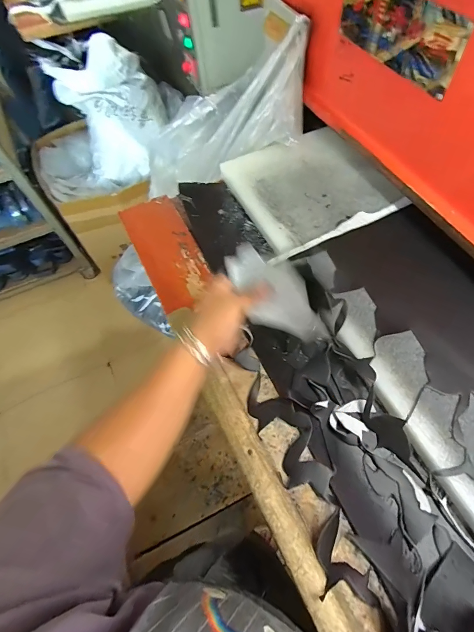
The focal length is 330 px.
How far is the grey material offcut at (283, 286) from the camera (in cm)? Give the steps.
Edge pixels: (225, 258), (329, 337)
True size ≈ 16.3 cm
Size in pixels = √((329 - 225)² + (337 - 258)²) = 131 px
Depth = focal length × true size / size in pixels = 330 × 16.3 / 131 = 41.1 cm
